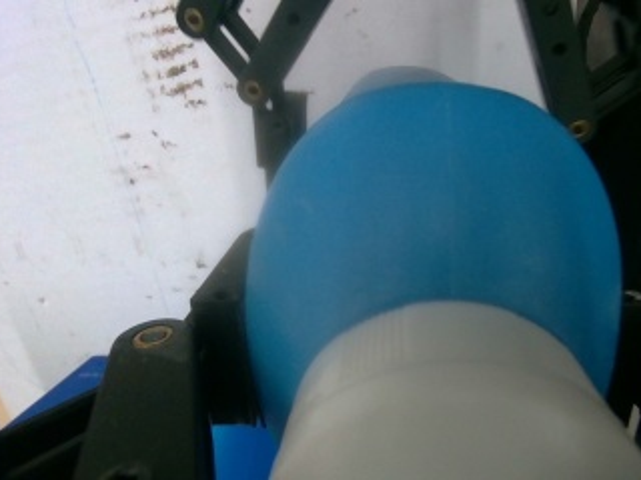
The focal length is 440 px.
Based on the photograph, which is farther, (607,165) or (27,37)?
(607,165)

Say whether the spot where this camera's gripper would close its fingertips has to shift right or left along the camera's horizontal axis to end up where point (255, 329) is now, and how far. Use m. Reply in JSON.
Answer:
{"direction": "left", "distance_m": 0.032}

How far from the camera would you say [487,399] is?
0.150ft

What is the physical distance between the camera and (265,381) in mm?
79

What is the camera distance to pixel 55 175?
334 mm

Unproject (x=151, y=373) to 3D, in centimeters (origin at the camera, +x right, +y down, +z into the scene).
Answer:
(-2.5, 2.0, 6.7)

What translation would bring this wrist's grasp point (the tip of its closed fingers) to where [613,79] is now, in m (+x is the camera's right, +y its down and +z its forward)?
(0.062, -0.053, 0.002)

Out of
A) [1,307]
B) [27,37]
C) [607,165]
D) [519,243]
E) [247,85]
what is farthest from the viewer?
[1,307]

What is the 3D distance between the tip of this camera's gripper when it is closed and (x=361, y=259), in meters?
0.045

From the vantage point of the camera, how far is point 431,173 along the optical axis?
6.9 cm

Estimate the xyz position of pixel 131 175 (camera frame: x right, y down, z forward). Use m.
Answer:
(-0.133, -0.046, 0.320)

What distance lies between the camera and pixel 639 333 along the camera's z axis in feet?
0.243

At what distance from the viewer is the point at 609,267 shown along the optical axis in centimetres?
7.0

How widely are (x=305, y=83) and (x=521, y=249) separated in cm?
23.0

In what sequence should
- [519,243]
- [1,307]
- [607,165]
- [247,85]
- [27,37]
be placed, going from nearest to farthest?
[519,243]
[247,85]
[27,37]
[607,165]
[1,307]

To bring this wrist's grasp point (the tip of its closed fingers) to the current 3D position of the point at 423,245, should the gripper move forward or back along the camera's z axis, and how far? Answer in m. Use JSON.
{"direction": "back", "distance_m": 0.045}

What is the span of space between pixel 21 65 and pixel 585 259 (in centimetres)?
36.1

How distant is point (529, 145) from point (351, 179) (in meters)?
0.030

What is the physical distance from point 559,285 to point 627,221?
37.3cm

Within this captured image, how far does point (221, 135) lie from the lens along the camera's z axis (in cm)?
29.4

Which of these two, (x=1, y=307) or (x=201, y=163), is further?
(x=1, y=307)

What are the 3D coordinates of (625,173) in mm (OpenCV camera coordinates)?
(262, -58, 348)

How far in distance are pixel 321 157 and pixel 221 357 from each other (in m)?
0.042

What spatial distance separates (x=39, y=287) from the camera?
0.378 m

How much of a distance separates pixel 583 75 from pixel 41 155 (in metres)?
0.348

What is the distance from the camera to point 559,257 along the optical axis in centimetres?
6.7

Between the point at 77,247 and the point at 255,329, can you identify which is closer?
the point at 255,329
